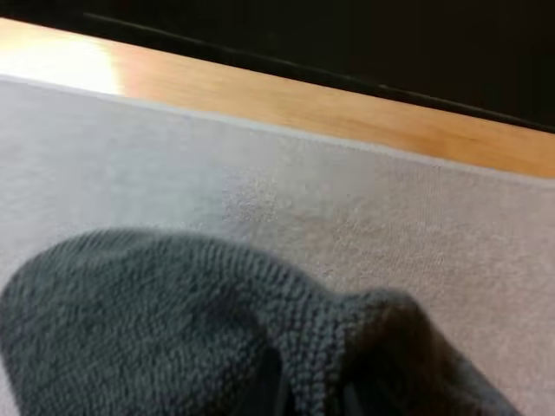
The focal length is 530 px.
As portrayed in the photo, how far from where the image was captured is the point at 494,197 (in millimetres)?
422

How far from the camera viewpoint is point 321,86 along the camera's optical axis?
41.9cm

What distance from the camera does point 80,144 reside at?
389 mm

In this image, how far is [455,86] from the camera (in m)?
0.426

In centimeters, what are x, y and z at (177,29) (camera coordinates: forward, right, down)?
(41.6, -8.3, -14.6)

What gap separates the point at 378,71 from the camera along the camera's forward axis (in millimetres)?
422

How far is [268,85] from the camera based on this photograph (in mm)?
414

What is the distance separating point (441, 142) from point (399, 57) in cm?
7.6

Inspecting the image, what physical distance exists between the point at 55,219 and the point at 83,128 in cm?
7.1

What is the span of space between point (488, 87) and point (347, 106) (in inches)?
4.59

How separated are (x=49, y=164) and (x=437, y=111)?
0.297 meters

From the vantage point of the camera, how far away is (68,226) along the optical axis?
36.8 centimetres

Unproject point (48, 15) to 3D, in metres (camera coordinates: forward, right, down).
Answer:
(0.405, -0.179, -0.153)

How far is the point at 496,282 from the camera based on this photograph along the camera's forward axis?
404 millimetres

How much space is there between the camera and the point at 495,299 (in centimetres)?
40.1

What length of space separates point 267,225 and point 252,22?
16.1 centimetres

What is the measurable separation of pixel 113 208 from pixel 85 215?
0.75 inches

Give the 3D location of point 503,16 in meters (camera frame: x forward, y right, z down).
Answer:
(0.429, 0.177, -0.161)
